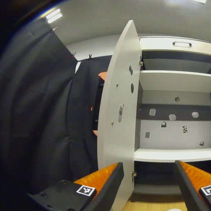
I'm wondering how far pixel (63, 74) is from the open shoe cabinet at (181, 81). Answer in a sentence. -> It comes to 102.8 centimeters.
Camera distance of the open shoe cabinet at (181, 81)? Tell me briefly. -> Depth: 48.9 centimeters.
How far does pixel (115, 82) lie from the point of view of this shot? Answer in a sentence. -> Its depth is about 25.4 centimeters.
